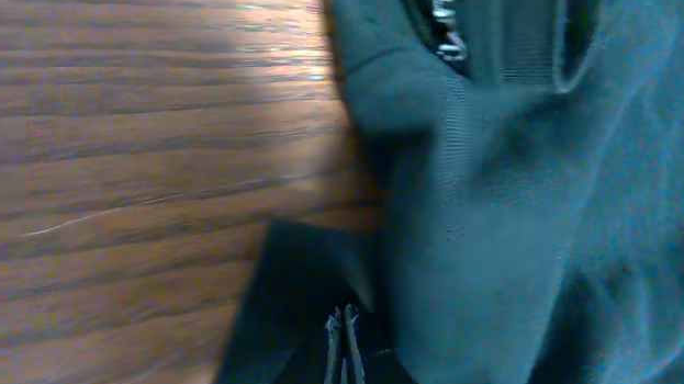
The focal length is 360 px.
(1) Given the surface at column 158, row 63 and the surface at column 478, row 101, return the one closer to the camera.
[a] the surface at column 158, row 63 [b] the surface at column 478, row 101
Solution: [a]
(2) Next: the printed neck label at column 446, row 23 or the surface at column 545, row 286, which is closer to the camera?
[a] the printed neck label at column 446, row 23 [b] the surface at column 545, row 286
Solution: [a]
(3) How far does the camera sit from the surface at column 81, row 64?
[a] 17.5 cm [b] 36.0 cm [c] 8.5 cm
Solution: [c]
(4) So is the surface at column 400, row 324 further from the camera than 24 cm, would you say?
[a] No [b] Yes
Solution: [a]
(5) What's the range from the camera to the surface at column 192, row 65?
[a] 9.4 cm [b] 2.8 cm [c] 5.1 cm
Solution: [a]
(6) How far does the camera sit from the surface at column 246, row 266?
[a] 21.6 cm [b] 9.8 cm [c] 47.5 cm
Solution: [b]
